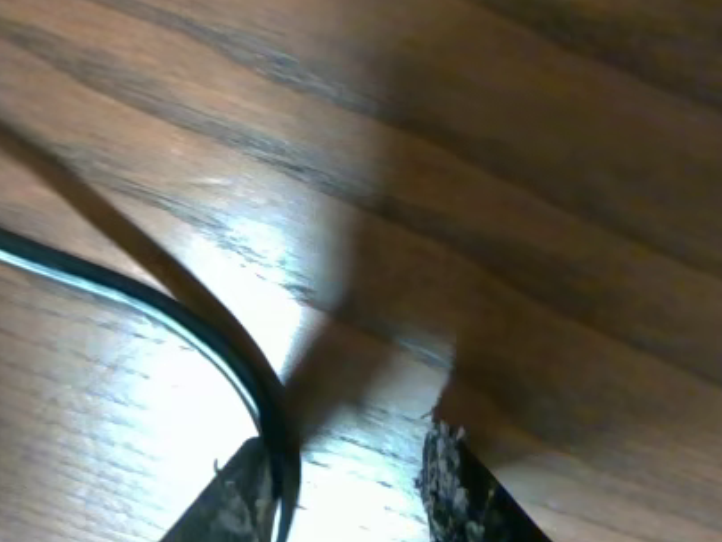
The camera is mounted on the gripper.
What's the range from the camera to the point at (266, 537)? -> 9.6 cm
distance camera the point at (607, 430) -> 8.9 cm
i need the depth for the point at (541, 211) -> 7.9 cm
